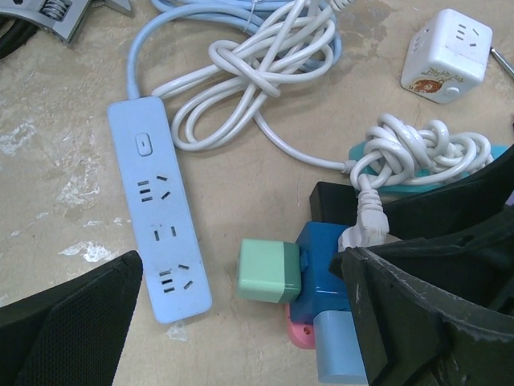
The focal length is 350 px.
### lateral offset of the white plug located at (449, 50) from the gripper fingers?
To line the gripper up with the white plug located at (449, 50), it needs to move 17.0cm to the right.

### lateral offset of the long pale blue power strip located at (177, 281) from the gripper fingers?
To line the gripper up with the long pale blue power strip located at (177, 281), it needs to move 5.9cm to the left.

